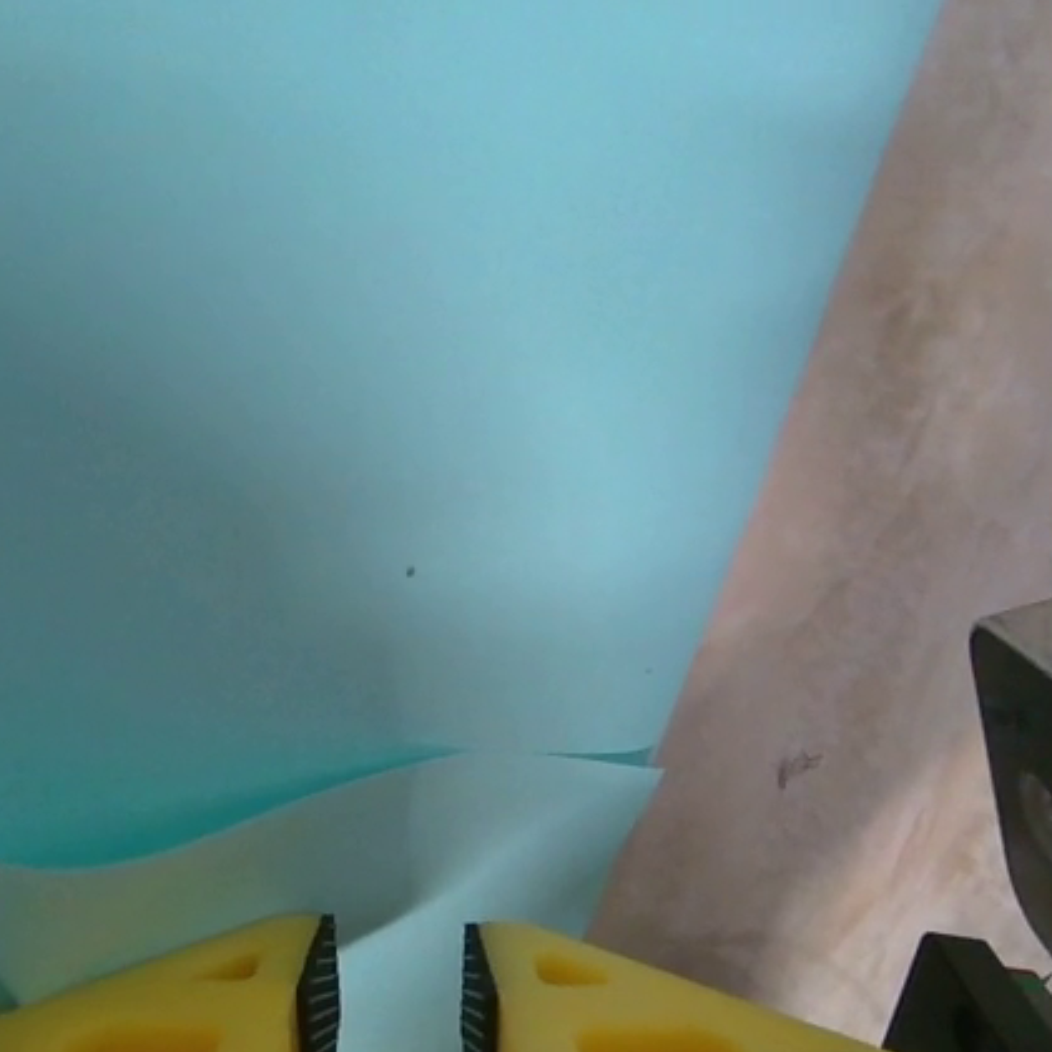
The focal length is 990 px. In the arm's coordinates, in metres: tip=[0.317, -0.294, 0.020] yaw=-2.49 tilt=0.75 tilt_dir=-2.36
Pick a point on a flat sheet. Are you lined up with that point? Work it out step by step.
Flat sheet: pixel (307, 372)
Spot straight below the gripper: (358, 935)
Gap right in the picture ≈ -0.005 m
Gap up in the picture ≈ 0.055 m
Picture right, in the arm's axes = (cos(yaw), sin(yaw)) = (cos(-2.49), sin(-2.49)) = (-0.795, -0.606)
Picture up, in the arm's axes = (-sin(yaw), cos(yaw)) = (0.606, -0.795)
Move = gap right × picture right + gap up × picture up = -0.005 × (-0.795, -0.606) + 0.055 × (0.606, -0.795) = (0.037, -0.041) m
New position = tip + move = (0.317, -0.294) + (0.037, -0.041) = (0.354, -0.335) m
Length of the move = √(0.037² + (-0.041)²) = 0.055 m
Lined up (within 0.02 m)? 0.055 ≥ 0.02, so no
